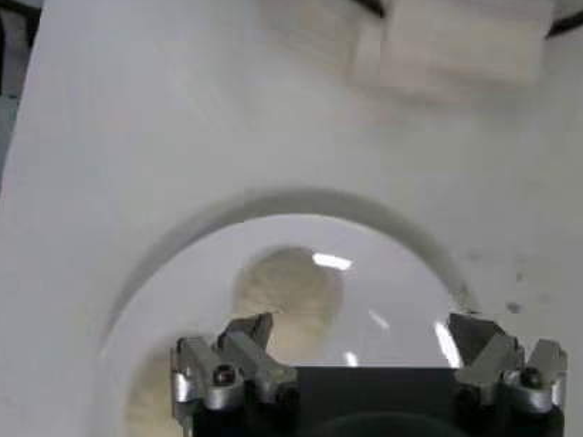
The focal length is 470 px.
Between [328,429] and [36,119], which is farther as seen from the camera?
[36,119]

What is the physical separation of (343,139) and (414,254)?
119 millimetres

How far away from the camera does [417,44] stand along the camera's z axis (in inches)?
8.27

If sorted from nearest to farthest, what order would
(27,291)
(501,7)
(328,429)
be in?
(328,429) → (501,7) → (27,291)

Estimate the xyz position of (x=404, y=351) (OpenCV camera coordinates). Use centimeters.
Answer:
(9.8, 11.4, 39.2)

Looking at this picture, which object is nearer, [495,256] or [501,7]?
[501,7]

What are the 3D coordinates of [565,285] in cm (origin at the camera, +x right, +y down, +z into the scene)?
(25.2, 6.2, 40.4)

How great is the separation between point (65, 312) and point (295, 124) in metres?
0.241

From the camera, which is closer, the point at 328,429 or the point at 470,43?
the point at 328,429

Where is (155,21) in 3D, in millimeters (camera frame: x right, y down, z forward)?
(-115, -167, 406)

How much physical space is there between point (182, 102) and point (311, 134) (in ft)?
0.367

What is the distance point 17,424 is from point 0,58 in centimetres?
72.4

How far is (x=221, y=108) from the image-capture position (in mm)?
403

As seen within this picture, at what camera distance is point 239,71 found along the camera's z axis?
40.6 cm

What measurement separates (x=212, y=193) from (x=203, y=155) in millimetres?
33

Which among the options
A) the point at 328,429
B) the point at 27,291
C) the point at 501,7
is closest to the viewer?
the point at 328,429

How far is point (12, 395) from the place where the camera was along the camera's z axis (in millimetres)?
384

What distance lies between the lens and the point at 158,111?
1.316 ft

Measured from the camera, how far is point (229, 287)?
384mm

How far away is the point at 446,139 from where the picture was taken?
0.408m

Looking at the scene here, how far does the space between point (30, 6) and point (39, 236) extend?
2.311 ft

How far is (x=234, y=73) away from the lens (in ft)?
1.330

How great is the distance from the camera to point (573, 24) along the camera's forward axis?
26.4cm
